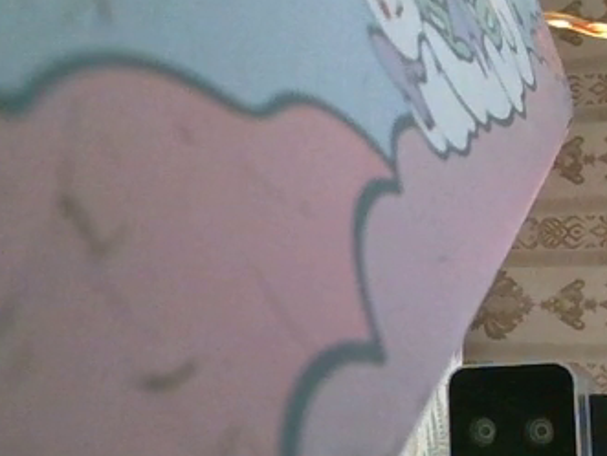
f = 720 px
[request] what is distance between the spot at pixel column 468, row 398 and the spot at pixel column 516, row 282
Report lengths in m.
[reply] Roughly 0.49 m
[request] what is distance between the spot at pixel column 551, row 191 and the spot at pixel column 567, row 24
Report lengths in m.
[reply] Roughly 0.20 m
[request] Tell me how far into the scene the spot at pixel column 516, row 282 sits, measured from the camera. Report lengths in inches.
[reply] Roughly 27 in
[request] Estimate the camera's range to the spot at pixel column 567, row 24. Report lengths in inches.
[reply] Roughly 21 in
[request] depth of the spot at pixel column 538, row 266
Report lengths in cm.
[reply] Roughly 68 cm
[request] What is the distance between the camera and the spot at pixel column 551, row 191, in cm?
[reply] Roughly 69 cm
